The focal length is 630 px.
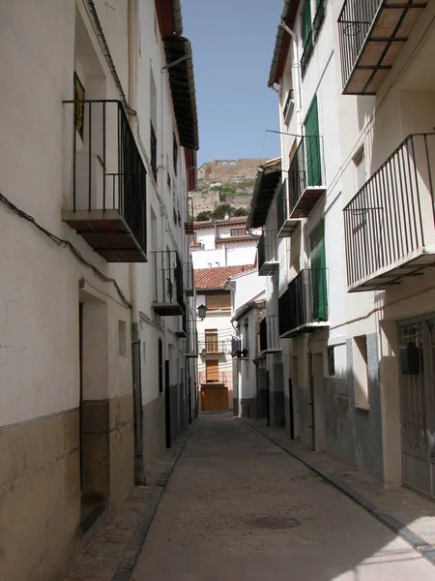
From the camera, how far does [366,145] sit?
9836 mm

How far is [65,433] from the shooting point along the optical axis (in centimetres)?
566

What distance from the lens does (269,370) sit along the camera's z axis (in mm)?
24578

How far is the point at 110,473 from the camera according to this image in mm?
7926

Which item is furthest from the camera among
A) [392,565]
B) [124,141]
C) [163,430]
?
[163,430]

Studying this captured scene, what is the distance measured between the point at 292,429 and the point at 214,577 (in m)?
12.8

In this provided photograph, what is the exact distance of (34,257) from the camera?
16.1 feet

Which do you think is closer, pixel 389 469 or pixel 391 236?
pixel 391 236

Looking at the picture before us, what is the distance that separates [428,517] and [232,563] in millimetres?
2659

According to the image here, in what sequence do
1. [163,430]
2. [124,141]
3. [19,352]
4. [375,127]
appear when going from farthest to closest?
[163,430]
[375,127]
[124,141]
[19,352]

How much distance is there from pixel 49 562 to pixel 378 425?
19.6 ft

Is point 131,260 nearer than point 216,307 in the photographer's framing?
Yes

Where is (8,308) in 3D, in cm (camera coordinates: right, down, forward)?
(-141, 12, 427)

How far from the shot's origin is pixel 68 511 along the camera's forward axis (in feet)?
18.8

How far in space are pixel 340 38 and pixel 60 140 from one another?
572 centimetres

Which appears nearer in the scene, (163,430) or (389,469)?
(389,469)

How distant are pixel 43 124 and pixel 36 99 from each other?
0.24m

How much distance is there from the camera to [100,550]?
21.6 ft

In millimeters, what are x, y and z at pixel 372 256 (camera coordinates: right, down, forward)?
(2078, -460, 8484)

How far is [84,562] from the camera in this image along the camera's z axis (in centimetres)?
615

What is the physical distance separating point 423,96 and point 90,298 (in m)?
5.00

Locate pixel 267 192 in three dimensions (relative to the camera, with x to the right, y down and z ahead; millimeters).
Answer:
(1724, -3398, 21938)

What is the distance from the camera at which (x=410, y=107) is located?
322 inches
